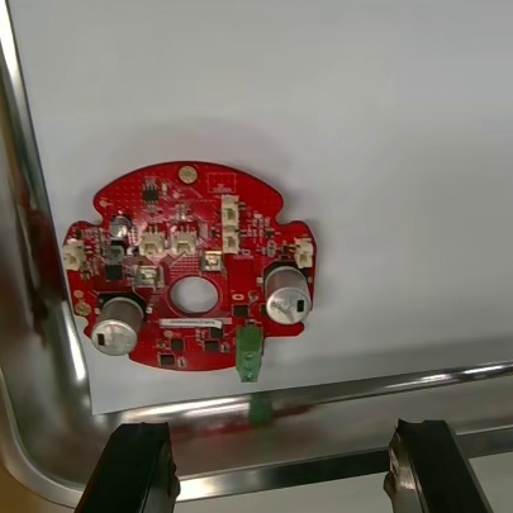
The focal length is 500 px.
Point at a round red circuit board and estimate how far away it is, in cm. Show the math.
Position in the image: (186, 266)
Edges: (62, 248), (313, 284)
Span in the image = √((313 − 62)² + (284 − 248)²) = 254 px
True span ≈ 9.1 cm
Distance from the camera = focal length × true span / span in the image = 500 × 9.1 / 254 = 17.9 cm
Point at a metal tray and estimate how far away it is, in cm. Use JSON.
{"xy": [375, 459], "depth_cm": 18.8}
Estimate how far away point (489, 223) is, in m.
0.20
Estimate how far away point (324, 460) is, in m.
0.19
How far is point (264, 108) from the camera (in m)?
0.18
